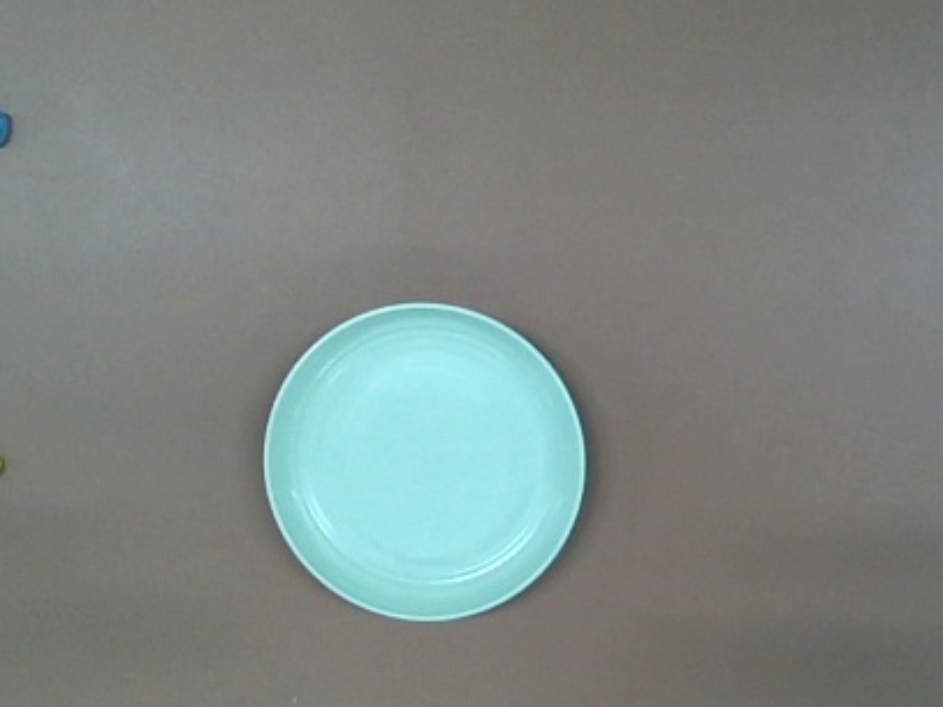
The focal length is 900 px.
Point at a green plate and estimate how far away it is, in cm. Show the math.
Position in the image: (425, 457)
Opposite edges: (265, 462), (582, 462)
Size in pixels = 582 - 265 = 317 px
True size ≈ 19.7 cm
Distance = focal length · true size / size in pixels = 900 · 19.7 / 317 = 55.9 cm
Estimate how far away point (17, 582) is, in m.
0.60
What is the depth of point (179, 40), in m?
0.55
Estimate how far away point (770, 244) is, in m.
0.55
